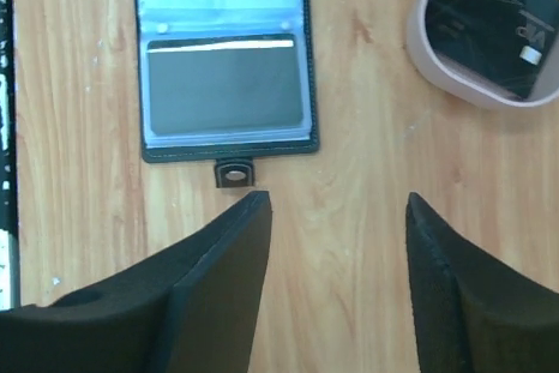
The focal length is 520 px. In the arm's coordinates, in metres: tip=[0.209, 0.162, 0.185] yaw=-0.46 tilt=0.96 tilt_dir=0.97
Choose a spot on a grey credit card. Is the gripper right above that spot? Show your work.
Grey credit card: at (224, 86)
Spot straight below the gripper: (291, 192)
Offset right in the image ≈ -0.040 m
Offset up in the image ≈ 0.061 m
Image right, in the arm's axes = (cos(yaw), sin(yaw)) = (cos(-0.46), sin(-0.46)) = (0.896, -0.444)
Image up, in the arm's axes = (-sin(yaw), cos(yaw)) = (0.444, 0.896)
Move = offset right × image right + offset up × image up = -0.040 × (0.896, -0.444) + 0.061 × (0.444, 0.896) = (-0.009, 0.072) m
Target = tip + move = (0.209, 0.162) + (-0.009, 0.072) = (0.200, 0.234) m
Distance to move = √((-0.009)² + 0.072²) = 0.073 m
Lined up (within 0.02 m)? 0.073 ≥ 0.02, so no
